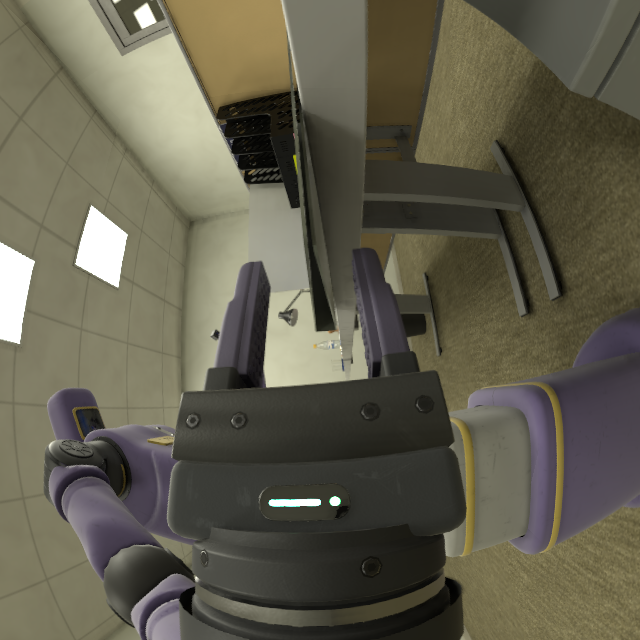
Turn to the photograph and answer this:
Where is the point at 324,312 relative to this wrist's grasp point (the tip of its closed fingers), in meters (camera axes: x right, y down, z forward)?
(0.010, 0.014, 0.204)

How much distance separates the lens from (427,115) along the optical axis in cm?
154.0

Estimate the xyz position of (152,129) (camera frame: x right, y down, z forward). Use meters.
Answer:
(-1.633, -1.857, 2.138)

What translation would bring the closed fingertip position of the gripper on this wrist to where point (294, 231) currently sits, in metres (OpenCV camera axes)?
(-0.085, -0.288, 0.874)

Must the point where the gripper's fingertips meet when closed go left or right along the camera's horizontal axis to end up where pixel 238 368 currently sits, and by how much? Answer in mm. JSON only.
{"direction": "left", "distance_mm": 21}

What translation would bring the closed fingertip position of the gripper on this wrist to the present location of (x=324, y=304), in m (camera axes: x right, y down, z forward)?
(0.010, 0.005, 0.205)

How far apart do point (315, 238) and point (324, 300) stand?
0.248 meters

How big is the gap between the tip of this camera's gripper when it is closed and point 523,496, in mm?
397

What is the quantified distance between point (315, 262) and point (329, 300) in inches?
7.24

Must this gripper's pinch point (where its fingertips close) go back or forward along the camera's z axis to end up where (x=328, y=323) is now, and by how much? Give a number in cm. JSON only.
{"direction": "forward", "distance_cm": 20.2}

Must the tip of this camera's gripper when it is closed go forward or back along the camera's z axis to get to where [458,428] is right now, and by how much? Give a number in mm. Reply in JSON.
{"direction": "forward", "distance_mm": 194}

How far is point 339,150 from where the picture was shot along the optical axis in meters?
0.115

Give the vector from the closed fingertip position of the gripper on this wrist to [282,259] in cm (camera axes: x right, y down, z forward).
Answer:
(-12.2, -18.2, 85.1)

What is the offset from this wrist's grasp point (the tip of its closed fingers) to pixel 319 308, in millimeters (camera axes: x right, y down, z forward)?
(4, 10, 203)

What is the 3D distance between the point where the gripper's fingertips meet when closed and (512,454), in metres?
0.352

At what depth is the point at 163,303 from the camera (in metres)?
3.041

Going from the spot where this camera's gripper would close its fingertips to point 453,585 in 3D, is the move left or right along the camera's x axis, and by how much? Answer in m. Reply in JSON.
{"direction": "right", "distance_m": 0.040}

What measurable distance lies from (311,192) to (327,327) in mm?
242

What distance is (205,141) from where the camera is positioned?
247.0 centimetres

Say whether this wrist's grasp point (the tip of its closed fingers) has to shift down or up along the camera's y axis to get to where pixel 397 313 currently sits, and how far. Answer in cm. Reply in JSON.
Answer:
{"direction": "down", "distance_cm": 2.1}
